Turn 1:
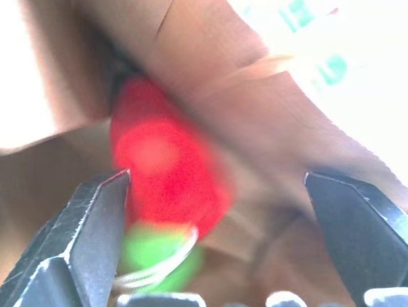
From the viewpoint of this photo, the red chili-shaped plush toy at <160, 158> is 4.0 in away.
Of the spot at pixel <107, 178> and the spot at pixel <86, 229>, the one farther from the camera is the spot at pixel <107, 178>.
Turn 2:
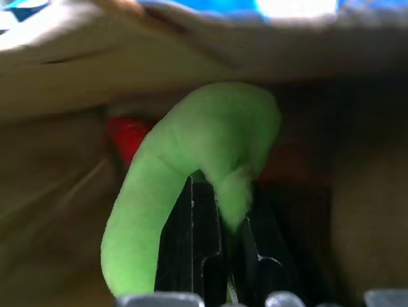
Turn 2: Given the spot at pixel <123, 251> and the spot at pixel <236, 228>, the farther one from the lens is the spot at pixel <123, 251>.
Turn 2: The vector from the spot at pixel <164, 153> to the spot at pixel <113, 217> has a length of 1.3 in.
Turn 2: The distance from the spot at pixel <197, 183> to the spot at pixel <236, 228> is 0.6 in.
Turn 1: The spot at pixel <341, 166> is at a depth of 3.5 in.
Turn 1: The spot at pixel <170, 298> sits 2.2 in from the camera.
